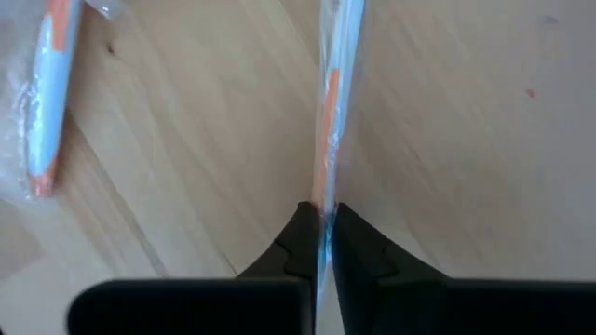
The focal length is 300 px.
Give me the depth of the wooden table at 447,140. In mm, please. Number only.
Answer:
102
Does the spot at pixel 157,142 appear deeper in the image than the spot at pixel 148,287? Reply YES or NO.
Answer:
YES
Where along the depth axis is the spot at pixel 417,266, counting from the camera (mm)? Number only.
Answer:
64
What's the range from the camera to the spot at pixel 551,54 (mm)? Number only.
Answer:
95
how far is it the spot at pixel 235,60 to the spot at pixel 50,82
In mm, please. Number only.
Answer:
71
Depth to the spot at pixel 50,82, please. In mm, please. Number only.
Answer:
112
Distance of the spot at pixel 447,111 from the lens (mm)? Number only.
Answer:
101
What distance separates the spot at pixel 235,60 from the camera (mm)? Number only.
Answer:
106
